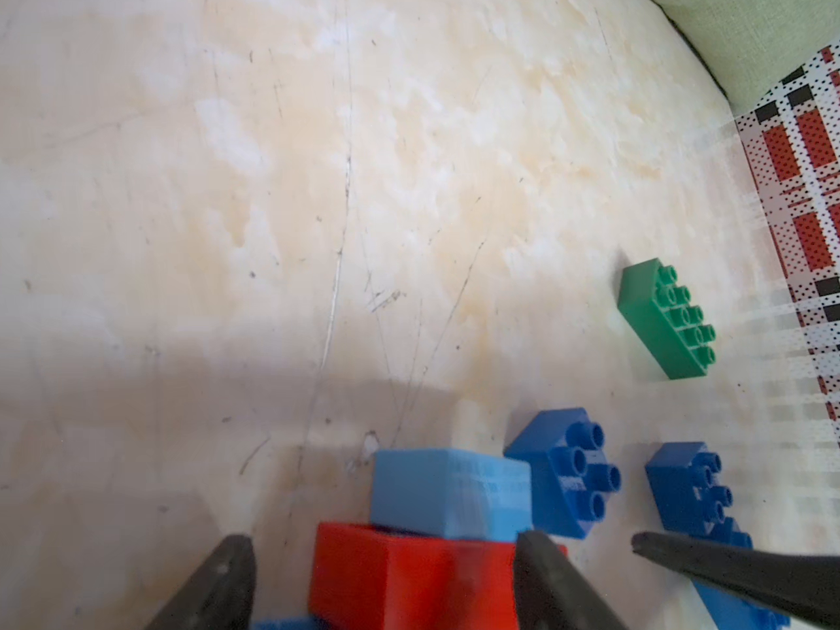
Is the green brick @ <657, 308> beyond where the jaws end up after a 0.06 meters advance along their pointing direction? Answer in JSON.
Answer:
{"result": true}
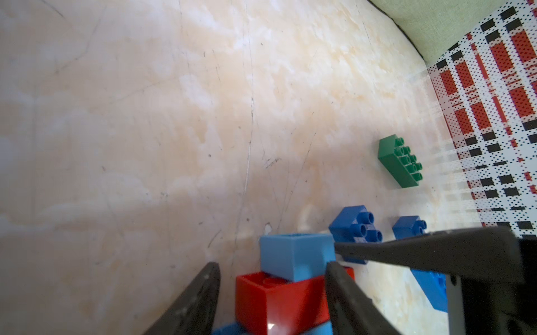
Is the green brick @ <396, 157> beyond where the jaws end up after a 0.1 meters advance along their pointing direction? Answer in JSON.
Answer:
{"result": true}
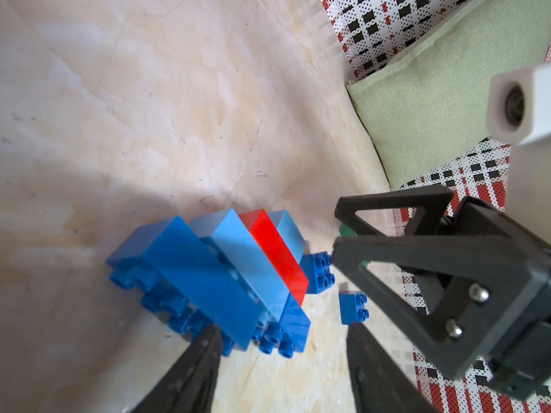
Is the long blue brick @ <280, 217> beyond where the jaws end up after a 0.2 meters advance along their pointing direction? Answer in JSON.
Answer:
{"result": false}
